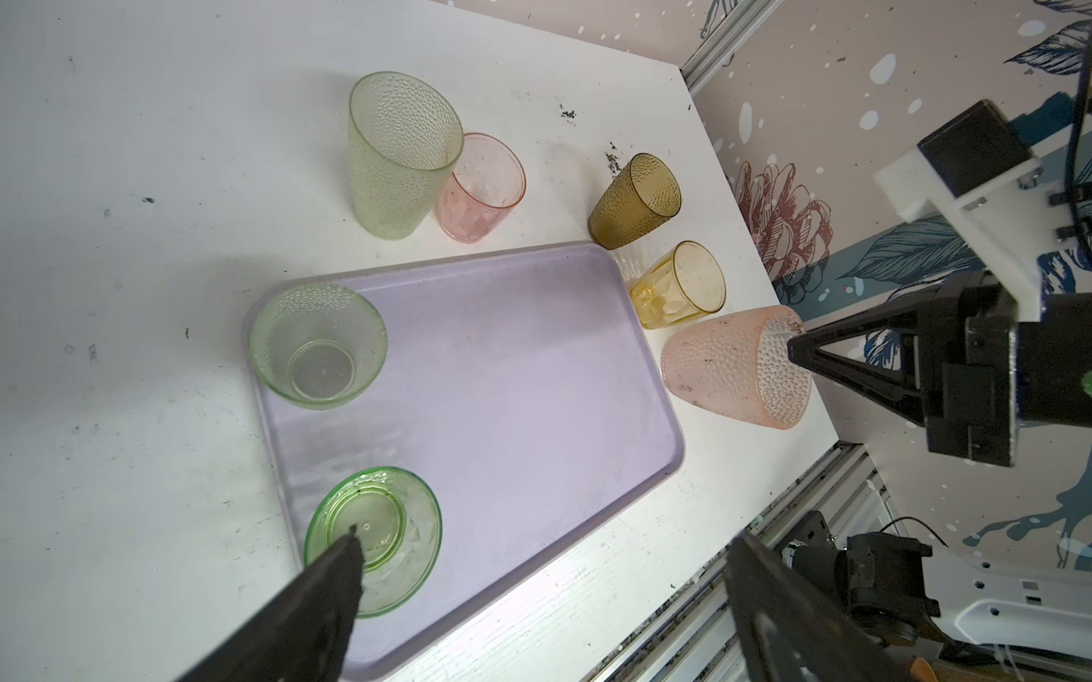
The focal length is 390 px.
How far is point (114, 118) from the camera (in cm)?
28.6
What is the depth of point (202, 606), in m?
0.235
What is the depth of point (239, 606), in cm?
24.3
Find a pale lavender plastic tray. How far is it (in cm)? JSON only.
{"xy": [517, 403], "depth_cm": 37.3}
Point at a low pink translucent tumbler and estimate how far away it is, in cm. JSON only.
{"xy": [495, 181], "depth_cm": 39.1}
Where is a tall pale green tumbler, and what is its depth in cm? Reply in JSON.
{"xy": [404, 121], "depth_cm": 31.4}
